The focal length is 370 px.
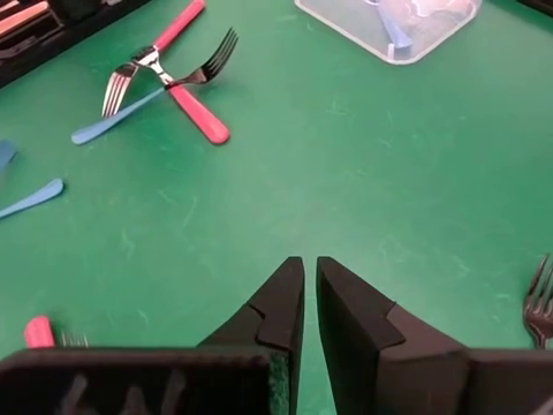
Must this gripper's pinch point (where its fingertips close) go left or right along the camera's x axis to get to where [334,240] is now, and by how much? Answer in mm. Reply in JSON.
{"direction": "right", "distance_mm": 36}

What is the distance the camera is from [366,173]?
0.318 meters

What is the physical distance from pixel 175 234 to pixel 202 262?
0.037 meters

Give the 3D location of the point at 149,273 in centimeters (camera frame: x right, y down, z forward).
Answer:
(-10.5, 5.5, 30.6)

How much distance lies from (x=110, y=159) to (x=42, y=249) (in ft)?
0.342

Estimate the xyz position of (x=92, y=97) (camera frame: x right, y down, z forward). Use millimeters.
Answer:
(-208, -125, 419)

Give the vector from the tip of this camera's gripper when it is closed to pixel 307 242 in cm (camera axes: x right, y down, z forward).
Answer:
(1.4, 0.9, 18.8)

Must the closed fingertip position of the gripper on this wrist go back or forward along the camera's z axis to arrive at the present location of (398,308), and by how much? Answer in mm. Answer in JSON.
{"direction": "back", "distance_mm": 36}

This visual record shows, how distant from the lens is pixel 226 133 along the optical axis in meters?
0.357

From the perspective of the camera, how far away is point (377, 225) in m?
0.295

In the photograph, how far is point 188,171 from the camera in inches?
13.75

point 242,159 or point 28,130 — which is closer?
point 242,159

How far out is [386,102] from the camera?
352 mm

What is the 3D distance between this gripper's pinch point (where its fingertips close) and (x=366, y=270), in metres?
0.181

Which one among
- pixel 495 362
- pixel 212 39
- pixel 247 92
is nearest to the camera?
pixel 495 362

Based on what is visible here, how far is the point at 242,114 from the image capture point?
1.221 feet

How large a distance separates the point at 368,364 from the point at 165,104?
1.251 feet

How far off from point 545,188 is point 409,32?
0.670ft

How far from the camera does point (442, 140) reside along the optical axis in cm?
32.2

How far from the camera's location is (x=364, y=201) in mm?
307

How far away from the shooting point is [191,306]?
0.287 m

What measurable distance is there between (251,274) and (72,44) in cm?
39.5

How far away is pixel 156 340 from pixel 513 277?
263mm

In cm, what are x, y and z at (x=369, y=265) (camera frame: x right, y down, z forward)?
(7.0, 4.4, 28.1)

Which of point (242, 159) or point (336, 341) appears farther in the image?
point (242, 159)

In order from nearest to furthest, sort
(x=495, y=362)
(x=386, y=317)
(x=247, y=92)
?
1. (x=495, y=362)
2. (x=386, y=317)
3. (x=247, y=92)

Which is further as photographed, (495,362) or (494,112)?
(494,112)
